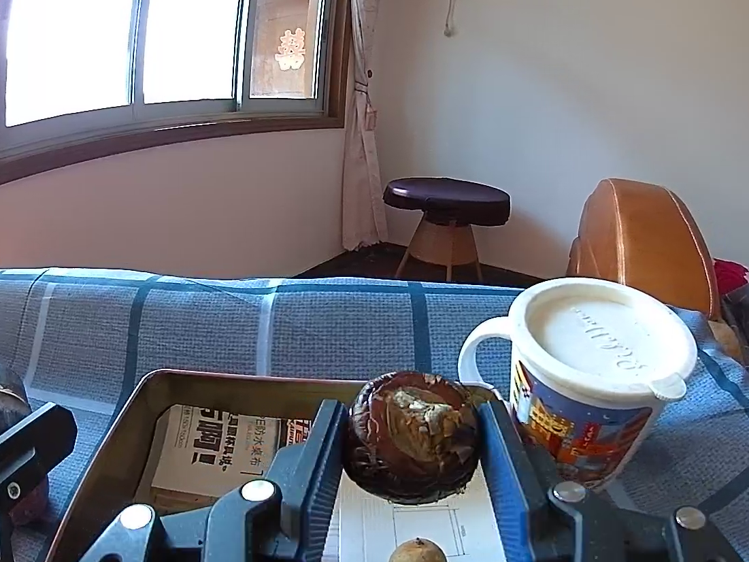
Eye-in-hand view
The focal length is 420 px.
### In a camera frame with z pointing forward, is the z-offset from the dark round fruit at <412, 451> to the lidded white mug positive or negative?
A: positive B: negative
A

### Sweeping a vertical line from the image's left edge toward its right, would it reach the dark round fruit at <412, 451> before the lidded white mug?
A: no B: yes
B

### If a robot mixed up left and right and fetched what it thought was the right one of the dark round fruit at <412, 451> and the lidded white mug in this image, which would it bring, the lidded white mug or the dark round fruit at <412, 451>?
A: the dark round fruit B: the lidded white mug
A

### Under the rule 'ignore the dark round fruit at <412, 451> unless it is the nearer of it and the lidded white mug to the lens', is the dark round fruit at <412, 451> ignored?
A: yes B: no
B

